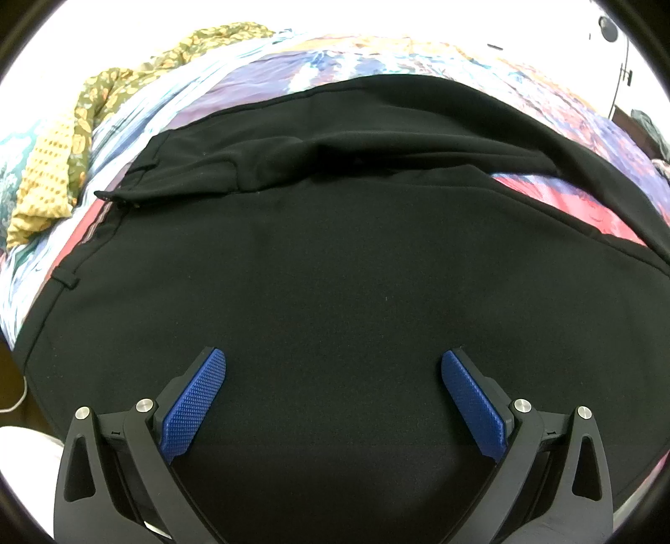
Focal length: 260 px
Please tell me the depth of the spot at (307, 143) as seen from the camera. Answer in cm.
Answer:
about 15.3 centimetres
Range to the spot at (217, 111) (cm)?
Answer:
about 26.1 centimetres
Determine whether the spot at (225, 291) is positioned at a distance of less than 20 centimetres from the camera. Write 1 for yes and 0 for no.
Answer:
1
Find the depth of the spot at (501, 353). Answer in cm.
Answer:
about 9.1 centimetres
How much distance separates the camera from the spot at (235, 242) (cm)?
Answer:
about 13.8 centimetres
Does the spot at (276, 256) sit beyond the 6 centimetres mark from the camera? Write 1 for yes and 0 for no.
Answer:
1
